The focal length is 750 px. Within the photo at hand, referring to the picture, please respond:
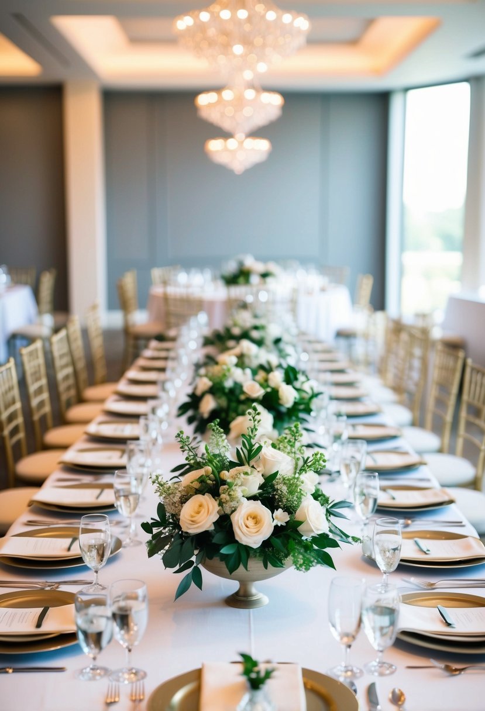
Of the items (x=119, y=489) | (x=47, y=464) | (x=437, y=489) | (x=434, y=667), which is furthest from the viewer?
(x=47, y=464)

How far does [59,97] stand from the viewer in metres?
11.4

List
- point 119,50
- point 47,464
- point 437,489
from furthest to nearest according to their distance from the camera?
point 119,50 → point 47,464 → point 437,489

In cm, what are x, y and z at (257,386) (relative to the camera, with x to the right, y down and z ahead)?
(5, 11, 259)

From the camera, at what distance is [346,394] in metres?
3.80

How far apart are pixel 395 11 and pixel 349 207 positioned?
185 inches

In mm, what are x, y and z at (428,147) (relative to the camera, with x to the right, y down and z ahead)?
(2678, -3002, 10867)

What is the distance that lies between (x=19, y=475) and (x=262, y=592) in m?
2.06

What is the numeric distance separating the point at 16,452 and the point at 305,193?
754 cm

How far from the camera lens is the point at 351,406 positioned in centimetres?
358

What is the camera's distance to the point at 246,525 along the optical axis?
149cm

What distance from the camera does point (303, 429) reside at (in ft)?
8.91

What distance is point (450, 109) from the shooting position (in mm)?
10367

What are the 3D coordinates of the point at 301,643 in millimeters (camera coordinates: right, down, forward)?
(116, 572, 1499)

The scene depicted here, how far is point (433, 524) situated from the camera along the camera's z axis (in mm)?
2121

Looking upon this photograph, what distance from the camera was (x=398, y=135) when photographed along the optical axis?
37.5 feet

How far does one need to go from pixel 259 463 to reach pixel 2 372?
222 cm

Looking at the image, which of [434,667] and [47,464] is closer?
[434,667]

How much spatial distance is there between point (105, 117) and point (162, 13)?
14.4 ft

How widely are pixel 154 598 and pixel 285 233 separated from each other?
34.5 feet

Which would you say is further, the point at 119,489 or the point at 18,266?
the point at 18,266

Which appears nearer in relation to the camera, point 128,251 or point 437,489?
point 437,489

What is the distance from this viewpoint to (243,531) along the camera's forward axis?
1479 mm
